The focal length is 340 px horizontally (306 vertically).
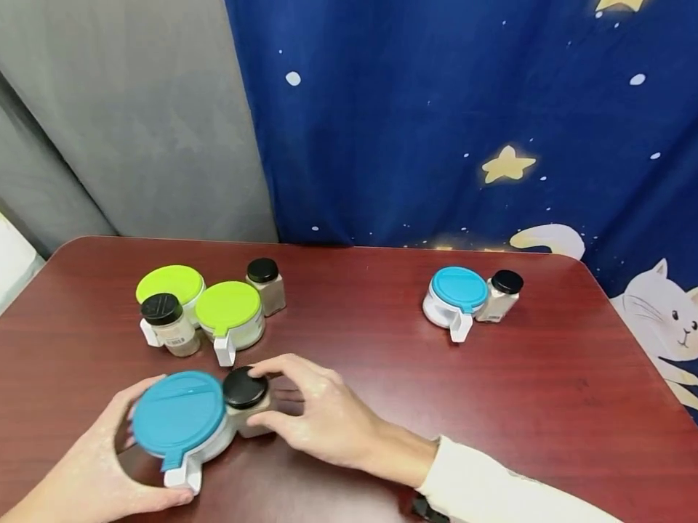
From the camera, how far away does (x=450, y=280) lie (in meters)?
0.522

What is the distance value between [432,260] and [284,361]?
0.420m

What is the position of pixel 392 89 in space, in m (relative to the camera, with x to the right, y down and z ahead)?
(0.055, -0.241, 0.432)

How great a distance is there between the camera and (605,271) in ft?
2.191

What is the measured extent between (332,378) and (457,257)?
43.9 cm

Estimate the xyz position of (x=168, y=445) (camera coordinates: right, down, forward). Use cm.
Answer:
(-16.3, 18.4, 31.2)

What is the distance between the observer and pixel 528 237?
669 mm

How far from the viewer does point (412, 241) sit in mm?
667

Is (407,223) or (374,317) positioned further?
(407,223)

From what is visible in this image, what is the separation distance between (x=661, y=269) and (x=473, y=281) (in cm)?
27.8

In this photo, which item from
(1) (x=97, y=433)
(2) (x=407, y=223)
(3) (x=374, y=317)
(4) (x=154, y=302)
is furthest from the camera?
(2) (x=407, y=223)

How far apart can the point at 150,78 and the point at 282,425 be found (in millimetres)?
475

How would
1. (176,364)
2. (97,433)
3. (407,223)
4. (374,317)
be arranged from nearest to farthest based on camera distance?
(97,433)
(176,364)
(374,317)
(407,223)

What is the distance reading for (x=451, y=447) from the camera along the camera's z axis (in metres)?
0.307

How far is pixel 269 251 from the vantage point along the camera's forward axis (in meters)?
0.657

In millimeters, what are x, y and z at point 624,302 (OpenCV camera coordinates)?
(471, 78, 581)

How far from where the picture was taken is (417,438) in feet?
1.057

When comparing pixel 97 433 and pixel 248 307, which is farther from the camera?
pixel 248 307

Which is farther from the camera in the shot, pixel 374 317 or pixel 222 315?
pixel 374 317

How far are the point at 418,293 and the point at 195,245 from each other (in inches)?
16.99

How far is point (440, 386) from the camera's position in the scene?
47.6cm

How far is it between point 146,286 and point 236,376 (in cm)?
23.0

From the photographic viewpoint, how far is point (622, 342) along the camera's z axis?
21.64 inches
